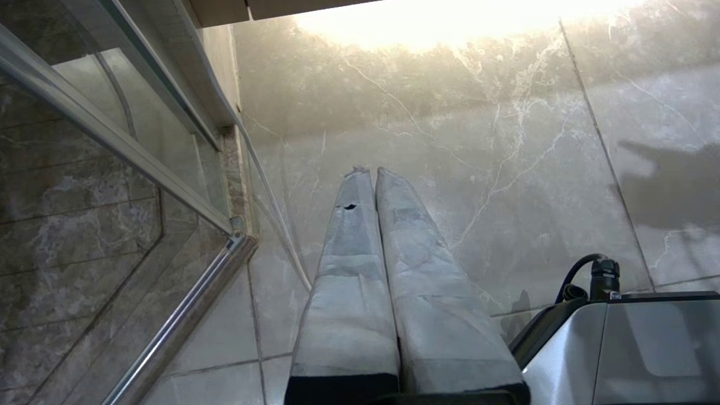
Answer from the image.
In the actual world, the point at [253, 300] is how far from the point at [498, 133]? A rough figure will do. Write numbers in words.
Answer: four hundred eighteen millimetres
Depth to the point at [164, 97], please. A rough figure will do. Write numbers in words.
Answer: four hundred seven millimetres
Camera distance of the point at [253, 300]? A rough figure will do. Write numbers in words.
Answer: five hundred fifty-two millimetres
